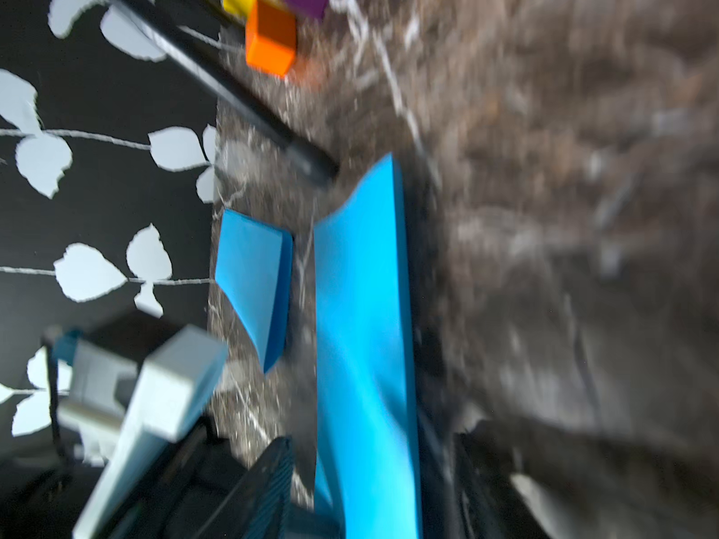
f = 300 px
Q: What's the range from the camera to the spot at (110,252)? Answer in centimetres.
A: 56.9 cm
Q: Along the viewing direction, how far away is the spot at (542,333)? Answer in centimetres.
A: 7.6 cm
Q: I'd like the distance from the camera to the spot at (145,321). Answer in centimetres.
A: 13.3 cm
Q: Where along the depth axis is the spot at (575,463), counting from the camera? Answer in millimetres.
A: 68 mm
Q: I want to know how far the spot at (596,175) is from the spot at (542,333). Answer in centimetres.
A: 3.7 cm
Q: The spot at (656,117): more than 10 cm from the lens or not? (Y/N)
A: N
